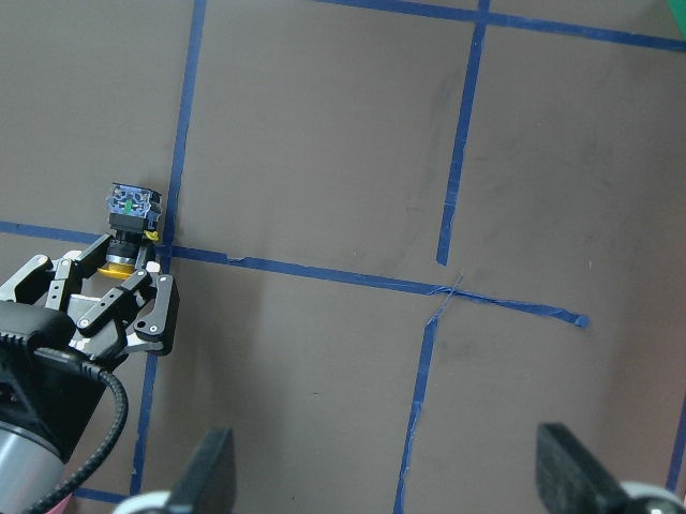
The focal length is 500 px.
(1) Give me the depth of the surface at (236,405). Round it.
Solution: 45 centimeters
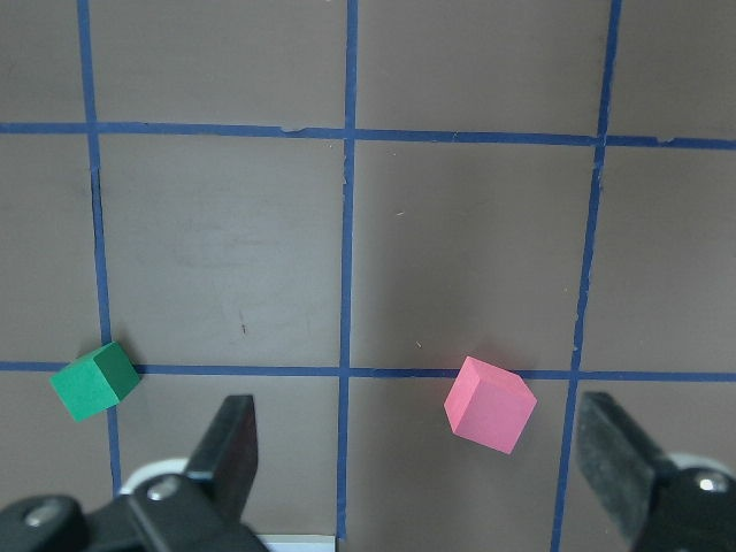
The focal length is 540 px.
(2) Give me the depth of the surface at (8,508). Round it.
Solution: 9 centimeters
